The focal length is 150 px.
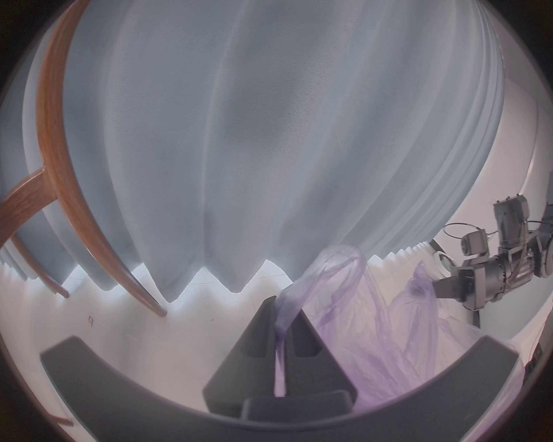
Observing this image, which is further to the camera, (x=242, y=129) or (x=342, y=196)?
(x=342, y=196)

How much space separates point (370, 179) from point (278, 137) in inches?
7.65

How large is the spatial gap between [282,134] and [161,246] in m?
0.245

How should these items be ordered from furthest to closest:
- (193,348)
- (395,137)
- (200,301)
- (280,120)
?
(200,301) → (193,348) → (395,137) → (280,120)

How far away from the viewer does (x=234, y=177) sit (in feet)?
0.662

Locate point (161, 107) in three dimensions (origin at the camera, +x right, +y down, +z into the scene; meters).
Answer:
(-0.126, -0.124, 0.112)

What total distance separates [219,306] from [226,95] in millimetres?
455

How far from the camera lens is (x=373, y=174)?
0.777 ft

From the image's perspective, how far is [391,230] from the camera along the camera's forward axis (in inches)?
22.17

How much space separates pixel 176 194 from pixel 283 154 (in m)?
0.164

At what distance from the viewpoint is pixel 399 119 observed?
17.4cm

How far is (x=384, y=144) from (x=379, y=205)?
24.8 cm

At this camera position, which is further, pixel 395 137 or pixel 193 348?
pixel 193 348

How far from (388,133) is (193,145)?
1.019 ft

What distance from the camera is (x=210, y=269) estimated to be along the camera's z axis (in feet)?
1.220

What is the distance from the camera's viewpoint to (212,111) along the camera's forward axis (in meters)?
0.165

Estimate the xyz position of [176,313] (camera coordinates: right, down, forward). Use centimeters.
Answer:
(-25.8, 24.0, 30.3)

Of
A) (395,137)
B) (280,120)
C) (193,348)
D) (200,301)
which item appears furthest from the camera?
(200,301)

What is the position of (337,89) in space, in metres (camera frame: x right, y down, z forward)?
(0.102, -0.220, 0.189)

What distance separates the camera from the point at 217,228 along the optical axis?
0.276 metres

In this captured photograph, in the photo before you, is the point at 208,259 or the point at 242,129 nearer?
the point at 242,129

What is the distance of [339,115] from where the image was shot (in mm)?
222

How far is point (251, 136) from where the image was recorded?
0.539 ft
